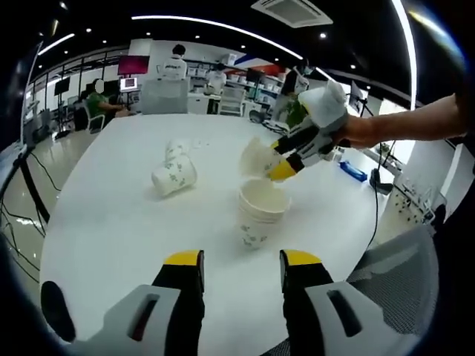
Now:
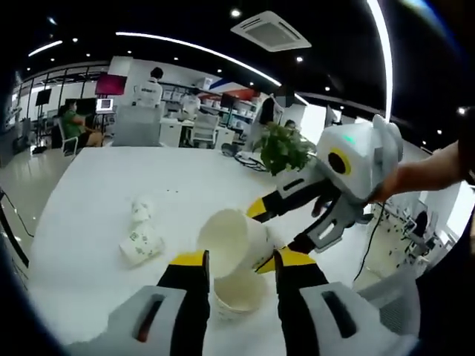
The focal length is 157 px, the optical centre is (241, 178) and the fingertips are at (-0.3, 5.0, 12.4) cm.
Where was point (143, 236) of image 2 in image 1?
[178, 165]
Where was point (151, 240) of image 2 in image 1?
[185, 169]
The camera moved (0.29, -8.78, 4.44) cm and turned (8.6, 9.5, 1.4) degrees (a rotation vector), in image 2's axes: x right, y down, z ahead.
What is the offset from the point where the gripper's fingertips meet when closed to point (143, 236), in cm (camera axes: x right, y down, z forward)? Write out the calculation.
In image 1: (178, 165)
Lens distortion: too large to triangulate
Depth ≈ 23.9 cm
Right of the camera ≈ -18.4 cm
Down from the camera ≈ 11.0 cm
From the fingertips = (right, down, depth) - fingertips = (-18.4, 11.0, 23.9) - (-0.3, 5.0, 12.4) = (-18.1, 6.0, 11.5) cm
Is that point where the fingertips would close? no
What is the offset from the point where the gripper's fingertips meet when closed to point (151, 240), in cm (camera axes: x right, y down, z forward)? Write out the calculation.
In image 1: (185, 169)
Lens distortion: too large to triangulate
Depth ≈ 24.7 cm
Right of the camera ≈ -17.1 cm
Down from the camera ≈ 11.8 cm
From the fingertips = (right, down, depth) - fingertips = (-17.1, 11.8, 24.7) - (-0.3, 5.0, 12.4) = (-16.8, 6.8, 12.3) cm
Is that point where the fingertips would close? no
